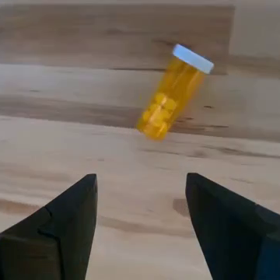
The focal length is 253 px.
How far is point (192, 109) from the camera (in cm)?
18.5
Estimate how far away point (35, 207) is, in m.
0.247
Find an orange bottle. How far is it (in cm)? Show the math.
Position in the image: (174, 92)
Opposite edges: (152, 140), (195, 53)
Size in pixels = sqrt((195 - 152)**2 + (140 - 53)**2) = 97 px
Real size ~ 6.5 cm
Depth = focal length * real size / size in pixels = 253 * 6.5 / 97 = 17.0 cm
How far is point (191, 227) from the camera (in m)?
0.217
